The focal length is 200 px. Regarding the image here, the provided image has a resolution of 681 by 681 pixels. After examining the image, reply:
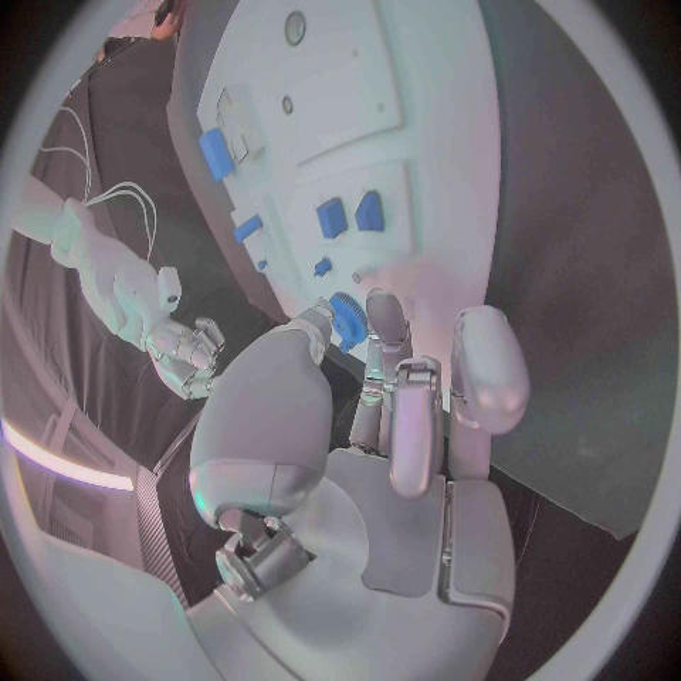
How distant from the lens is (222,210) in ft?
1.19

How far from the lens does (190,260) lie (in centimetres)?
81.4

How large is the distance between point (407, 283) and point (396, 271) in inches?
0.47

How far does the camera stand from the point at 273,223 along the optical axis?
8.68 inches

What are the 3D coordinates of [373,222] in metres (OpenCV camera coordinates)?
(0.020, -0.064, 0.117)

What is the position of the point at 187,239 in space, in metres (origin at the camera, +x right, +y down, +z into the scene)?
(-0.809, -0.435, 0.761)

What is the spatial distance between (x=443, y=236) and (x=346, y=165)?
0.08 m

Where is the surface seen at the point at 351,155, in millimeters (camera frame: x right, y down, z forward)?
(6, -105, 111)

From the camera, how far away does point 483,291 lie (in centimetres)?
10.6

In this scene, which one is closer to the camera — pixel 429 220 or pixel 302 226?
pixel 429 220

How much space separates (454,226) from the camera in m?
0.10

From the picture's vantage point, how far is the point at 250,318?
127.9 centimetres

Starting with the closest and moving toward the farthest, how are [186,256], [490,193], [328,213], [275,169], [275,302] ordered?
[490,193], [328,213], [275,169], [275,302], [186,256]

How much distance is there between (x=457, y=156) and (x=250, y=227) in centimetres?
23.7

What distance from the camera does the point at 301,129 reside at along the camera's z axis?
112 mm

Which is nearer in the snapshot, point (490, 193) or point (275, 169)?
point (490, 193)

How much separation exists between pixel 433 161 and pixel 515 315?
3.78 inches

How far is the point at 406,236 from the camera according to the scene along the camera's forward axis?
11.7 centimetres

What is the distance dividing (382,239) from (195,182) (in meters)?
0.60

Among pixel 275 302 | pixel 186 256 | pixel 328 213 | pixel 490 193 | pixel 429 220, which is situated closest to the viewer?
pixel 490 193

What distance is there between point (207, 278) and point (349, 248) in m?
1.12

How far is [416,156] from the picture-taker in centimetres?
8.6
